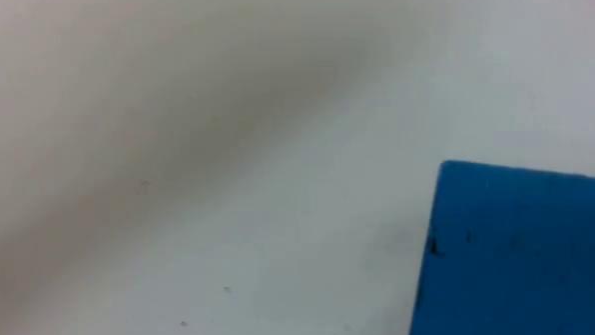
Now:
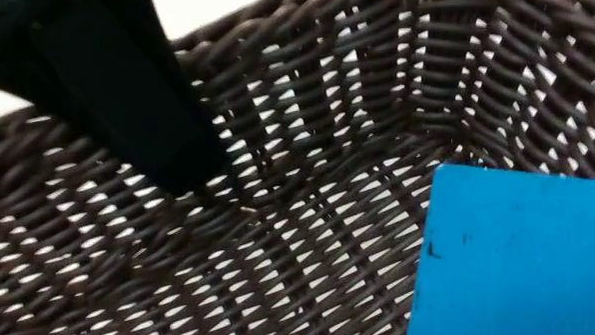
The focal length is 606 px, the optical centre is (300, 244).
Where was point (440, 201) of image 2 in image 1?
moved
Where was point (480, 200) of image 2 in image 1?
moved
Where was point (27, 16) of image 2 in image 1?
out of view
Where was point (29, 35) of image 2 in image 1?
out of view
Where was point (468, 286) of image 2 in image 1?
moved
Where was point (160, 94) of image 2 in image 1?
out of view
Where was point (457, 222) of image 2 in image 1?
moved
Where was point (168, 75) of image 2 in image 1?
out of view
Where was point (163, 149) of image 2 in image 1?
out of view
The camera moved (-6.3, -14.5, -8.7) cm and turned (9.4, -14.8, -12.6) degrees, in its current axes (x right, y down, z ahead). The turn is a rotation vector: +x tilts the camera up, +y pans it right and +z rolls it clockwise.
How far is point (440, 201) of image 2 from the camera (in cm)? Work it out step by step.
Same point in image 1: it moved, so can't triangulate
Estimated depth ≈ 11.4 cm
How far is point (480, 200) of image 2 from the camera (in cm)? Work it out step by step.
Same point in image 1: it moved, so can't triangulate
Estimated depth ≈ 11.3 cm
